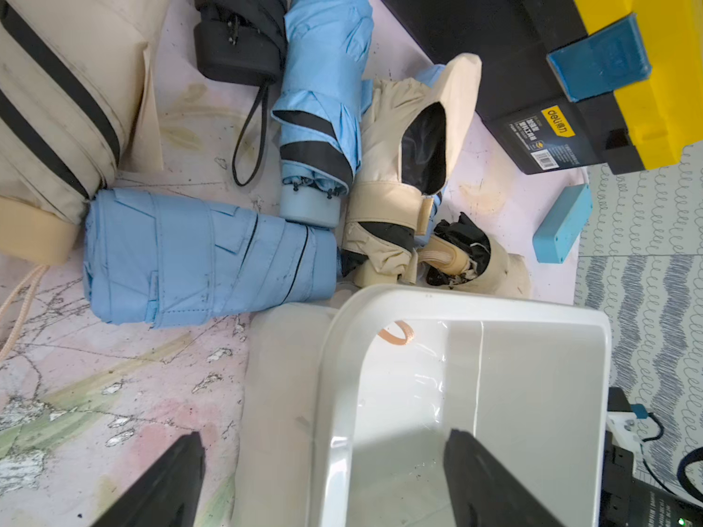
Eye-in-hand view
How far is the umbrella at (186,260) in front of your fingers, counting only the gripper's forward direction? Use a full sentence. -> The approach depth from the fingertips to the umbrella at (186,260) is about 9.9 centimeters.
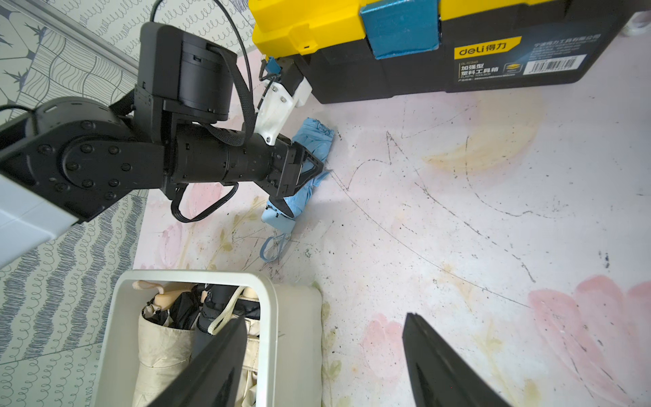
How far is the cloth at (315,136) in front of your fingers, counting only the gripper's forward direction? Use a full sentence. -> The approach depth from the fingertips to the cloth at (315,136) is about 27.5 centimeters.
